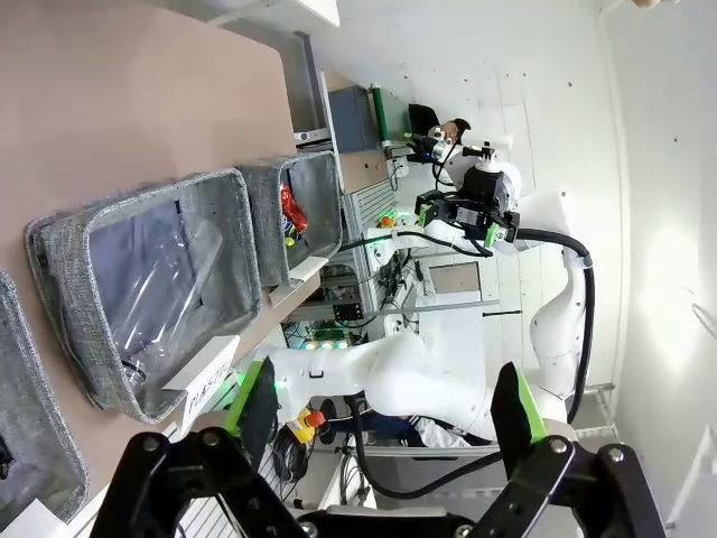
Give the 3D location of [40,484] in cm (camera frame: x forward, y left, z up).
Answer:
(25.3, 29.3, -19.3)

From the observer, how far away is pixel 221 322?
0.586m

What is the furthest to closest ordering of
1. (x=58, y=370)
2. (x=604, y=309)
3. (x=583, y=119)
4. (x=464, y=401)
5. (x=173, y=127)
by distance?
(x=604, y=309) > (x=583, y=119) > (x=464, y=401) > (x=173, y=127) > (x=58, y=370)

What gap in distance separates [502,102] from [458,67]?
490 mm

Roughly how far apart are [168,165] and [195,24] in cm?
28.7

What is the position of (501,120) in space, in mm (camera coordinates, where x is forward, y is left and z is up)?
(3266, -1265, 1365)

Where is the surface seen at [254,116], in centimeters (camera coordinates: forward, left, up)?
(77.2, 21.2, 32.6)

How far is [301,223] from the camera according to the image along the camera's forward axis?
32.62 inches

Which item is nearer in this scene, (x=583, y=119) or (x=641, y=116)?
(x=641, y=116)

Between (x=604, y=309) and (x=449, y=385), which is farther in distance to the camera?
(x=604, y=309)

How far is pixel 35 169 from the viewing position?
1.059 ft

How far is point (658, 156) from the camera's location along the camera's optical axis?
2.499m

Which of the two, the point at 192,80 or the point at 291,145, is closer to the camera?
the point at 192,80

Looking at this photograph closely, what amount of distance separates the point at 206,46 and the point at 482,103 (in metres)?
3.168

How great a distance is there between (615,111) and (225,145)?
3.640 m

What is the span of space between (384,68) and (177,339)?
344.9cm

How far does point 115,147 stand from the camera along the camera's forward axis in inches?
17.19

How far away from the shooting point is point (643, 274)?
119.90 inches

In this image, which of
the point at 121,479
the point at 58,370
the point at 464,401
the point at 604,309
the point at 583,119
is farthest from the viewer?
the point at 604,309

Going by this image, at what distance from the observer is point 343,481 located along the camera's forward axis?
38.59 inches

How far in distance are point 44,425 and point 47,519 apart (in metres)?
0.087

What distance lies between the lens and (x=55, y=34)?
319mm

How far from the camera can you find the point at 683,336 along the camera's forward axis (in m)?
2.386
